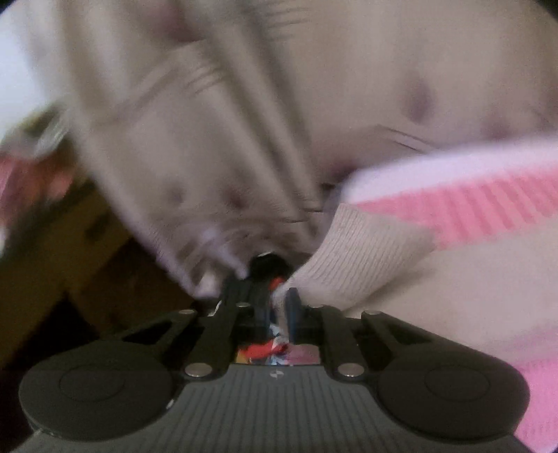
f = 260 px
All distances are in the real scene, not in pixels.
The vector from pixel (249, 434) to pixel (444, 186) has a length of 29.3 centimetres.
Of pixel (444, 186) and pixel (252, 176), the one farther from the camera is pixel (252, 176).
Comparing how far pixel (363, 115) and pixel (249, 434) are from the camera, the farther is pixel (363, 115).
